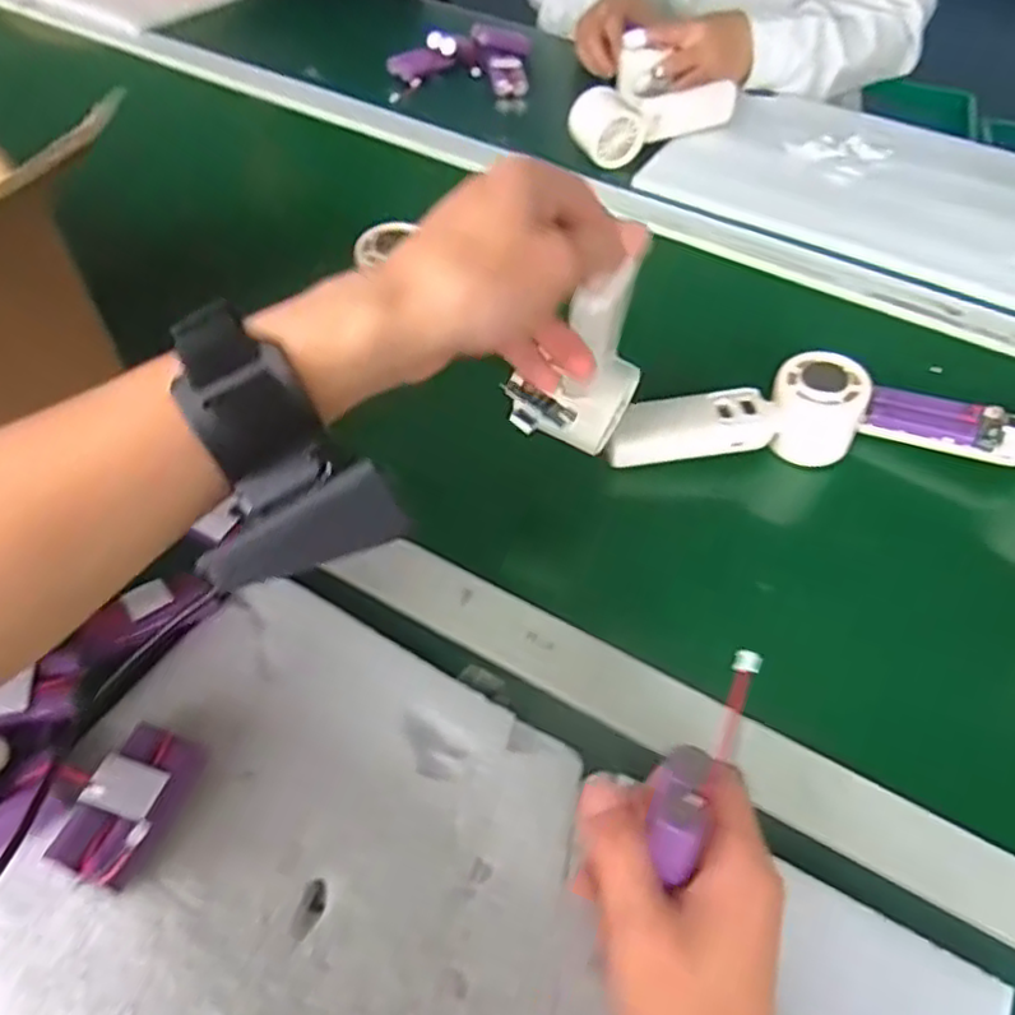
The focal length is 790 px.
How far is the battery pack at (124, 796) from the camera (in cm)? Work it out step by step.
Endpoints: (169, 731), (79, 879)
Physical size ≈ 7.5 cm
Apparent size = √((169 − 79)² + (879 − 731)²) = 173 px
Depth = focal length × physical size / apparent size = 790 × 7.5 / 173 = 34.2 cm
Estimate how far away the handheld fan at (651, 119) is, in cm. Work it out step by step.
Endpoints: (566, 125), (731, 117)
Physical size ≈ 16.2 cm
Apparent size = √((731 − 566)² + (125 − 117)²) = 165 px
Depth = focal length × physical size / apparent size = 790 × 16.2 / 165 = 77.6 cm
